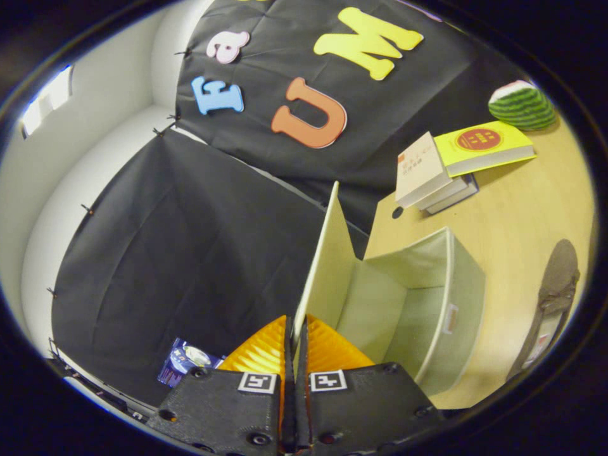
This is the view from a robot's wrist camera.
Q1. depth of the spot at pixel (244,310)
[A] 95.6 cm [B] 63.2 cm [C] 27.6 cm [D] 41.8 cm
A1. [A]

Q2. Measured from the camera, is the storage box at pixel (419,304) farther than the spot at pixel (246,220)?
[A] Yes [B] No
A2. [B]

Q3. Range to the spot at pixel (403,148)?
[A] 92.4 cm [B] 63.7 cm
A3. [B]

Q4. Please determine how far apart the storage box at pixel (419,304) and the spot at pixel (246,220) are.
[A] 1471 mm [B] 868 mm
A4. [B]

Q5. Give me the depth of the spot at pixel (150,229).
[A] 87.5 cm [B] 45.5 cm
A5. [A]

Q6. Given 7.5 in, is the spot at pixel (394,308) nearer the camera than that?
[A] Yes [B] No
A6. [B]

